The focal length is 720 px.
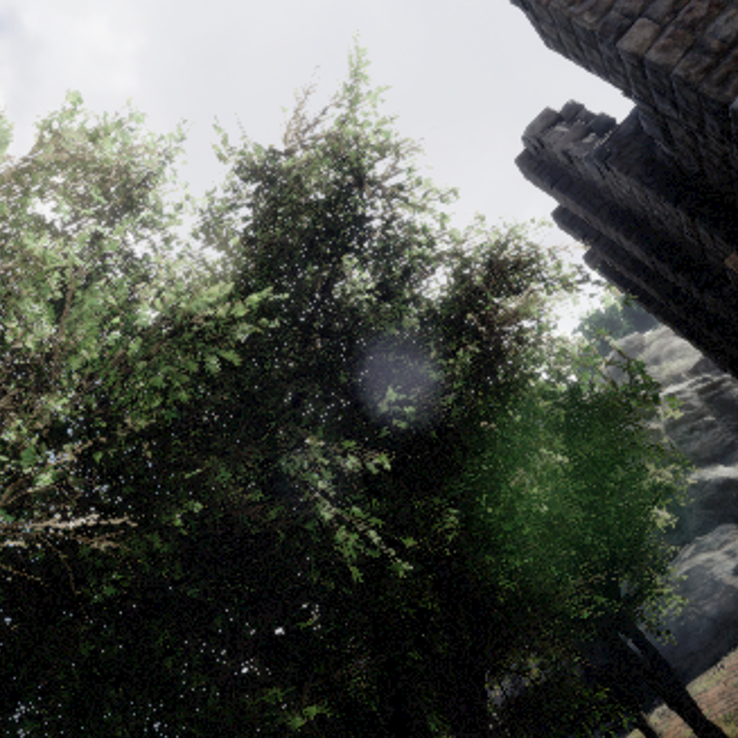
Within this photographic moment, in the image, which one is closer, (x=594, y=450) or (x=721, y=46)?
(x=721, y=46)

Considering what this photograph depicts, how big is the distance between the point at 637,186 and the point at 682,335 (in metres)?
14.5

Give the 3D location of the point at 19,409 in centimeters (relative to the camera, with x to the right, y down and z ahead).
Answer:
(-255, 28, 504)

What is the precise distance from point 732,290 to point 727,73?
2441 mm

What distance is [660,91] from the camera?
316 inches

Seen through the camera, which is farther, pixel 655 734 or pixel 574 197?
pixel 655 734

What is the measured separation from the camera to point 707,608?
101ft

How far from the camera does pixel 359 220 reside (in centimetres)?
832

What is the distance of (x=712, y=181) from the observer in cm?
1107

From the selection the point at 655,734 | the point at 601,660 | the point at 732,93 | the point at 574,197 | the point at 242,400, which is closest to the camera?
the point at 732,93

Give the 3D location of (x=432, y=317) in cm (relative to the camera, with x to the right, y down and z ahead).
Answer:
(87, -81, 1064)

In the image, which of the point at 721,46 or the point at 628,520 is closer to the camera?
the point at 721,46

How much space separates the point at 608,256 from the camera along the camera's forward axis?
2177cm

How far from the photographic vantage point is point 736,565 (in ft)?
101

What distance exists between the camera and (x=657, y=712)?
95.8 ft

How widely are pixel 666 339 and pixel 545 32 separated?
60.6 m

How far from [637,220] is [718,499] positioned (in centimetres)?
2168

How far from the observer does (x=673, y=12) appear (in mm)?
7458

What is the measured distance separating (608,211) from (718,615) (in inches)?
775

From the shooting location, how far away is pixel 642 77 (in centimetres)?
803

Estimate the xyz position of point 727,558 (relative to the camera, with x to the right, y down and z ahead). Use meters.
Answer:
(14.15, 7.38, 31.50)

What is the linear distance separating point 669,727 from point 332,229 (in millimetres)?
24294

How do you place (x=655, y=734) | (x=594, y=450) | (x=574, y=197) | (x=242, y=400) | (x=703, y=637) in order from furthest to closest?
1. (x=703, y=637)
2. (x=655, y=734)
3. (x=594, y=450)
4. (x=574, y=197)
5. (x=242, y=400)
